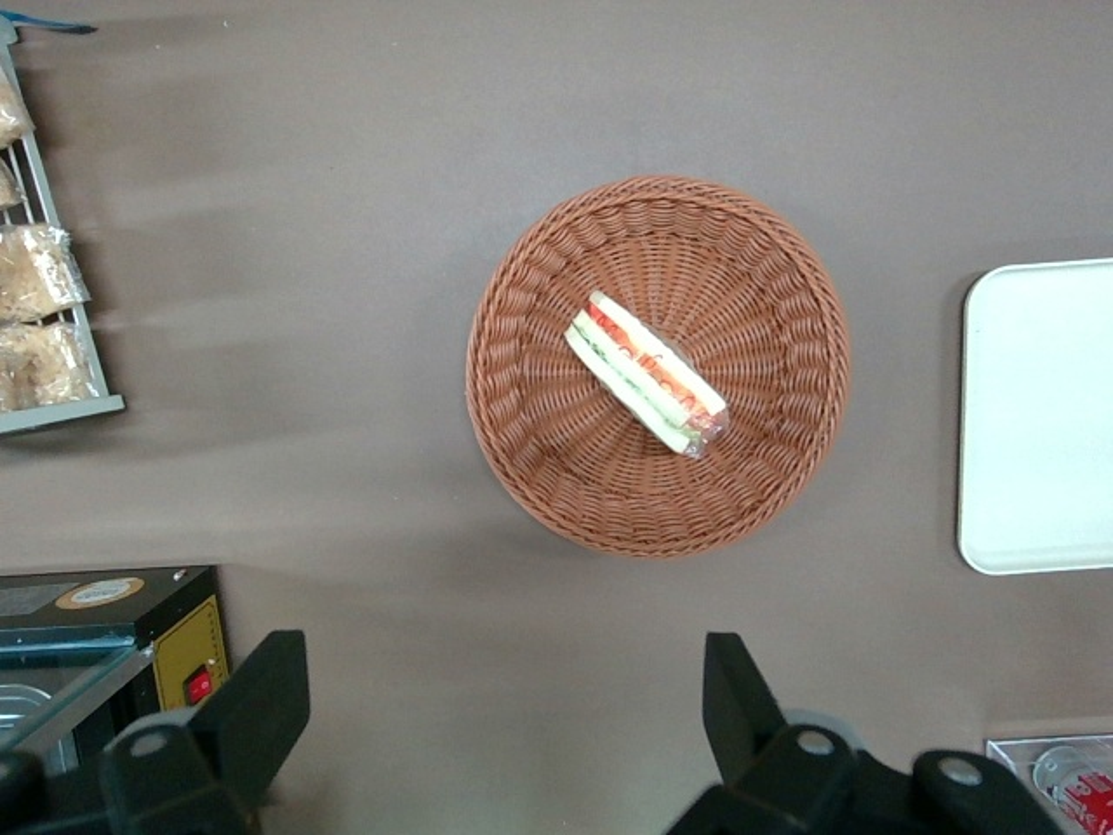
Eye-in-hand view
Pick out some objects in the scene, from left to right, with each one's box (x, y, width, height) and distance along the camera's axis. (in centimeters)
- gray wire rack: [0, 17, 125, 418]; 53.5 cm
- plastic bread package: [0, 224, 89, 100]; 52.8 cm
- plastic bread package: [0, 322, 104, 85]; 54.5 cm
- black and yellow machine: [0, 567, 230, 207]; 50.5 cm
- plastic bread package: [0, 348, 33, 66]; 54.0 cm
- brown wicker basket: [466, 177, 383, 380]; 54.2 cm
- plastic bread package: [565, 291, 164, 167]; 47.3 cm
- white tray: [958, 259, 155, 315]; 57.8 cm

